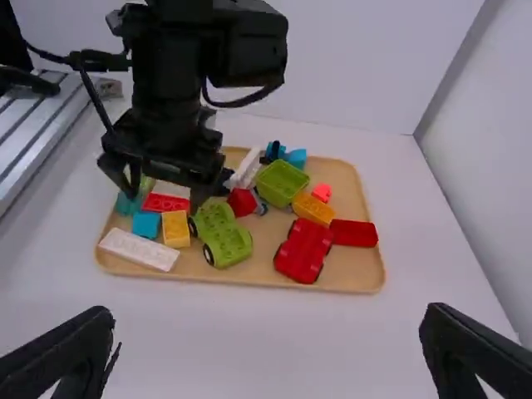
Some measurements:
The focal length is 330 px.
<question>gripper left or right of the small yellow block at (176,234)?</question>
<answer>Right</answer>
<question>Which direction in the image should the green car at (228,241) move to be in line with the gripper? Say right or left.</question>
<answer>Right</answer>
